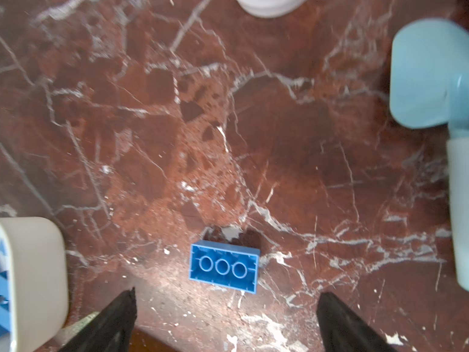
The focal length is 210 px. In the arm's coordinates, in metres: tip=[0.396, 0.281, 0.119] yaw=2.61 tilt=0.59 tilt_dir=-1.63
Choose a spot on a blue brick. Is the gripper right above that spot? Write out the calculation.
Blue brick: pixel (222, 264)
Where the gripper would land: (252, 247)
Offset right in the picture ≈ -0.029 m
Offset up in the picture ≈ -0.016 m
Picture right, in the arm's axes = (cos(yaw), sin(yaw)) = (cos(2.61), sin(2.61)) = (-0.862, 0.507)
Picture up, in the arm's axes = (-sin(yaw), cos(yaw)) = (-0.507, -0.862)
Move = offset right * picture right + offset up * picture up = -0.029 * (-0.862, 0.507) + (-0.016) * (-0.507, -0.862) = (0.033, -0.001) m
New position = tip + move = (0.396, 0.281) + (0.033, -0.001) = (0.429, 0.280) m
Length of the move = sqrt(0.033^2 + (-0.001)^2) = 0.033 m
Lined up (within 0.02 m)? 0.033 >= 0.02, so no
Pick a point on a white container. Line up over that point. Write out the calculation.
White container: pixel (34, 261)
Where the gripper would land: (252, 247)
Offset right in the picture ≈ -0.236 m
Offset up in the picture ≈ -0.021 m
Picture right, in the arm's axes = (cos(yaw), sin(yaw)) = (cos(2.61), sin(2.61)) = (-0.862, 0.507)
Picture up, in the arm's axes = (-sin(yaw), cos(yaw)) = (-0.507, -0.862)
Move = offset right * picture right + offset up * picture up = -0.236 * (-0.862, 0.507) + (-0.021) * (-0.507, -0.862) = (0.214, -0.102) m
New position = tip + move = (0.396, 0.281) + (0.214, -0.102) = (0.610, 0.179) m
Length of the move = sqrt(0.214^2 + (-0.102)^2) = 0.237 m
Lined up to begin with (within 0.02 m)? 0.237 >= 0.02, so no
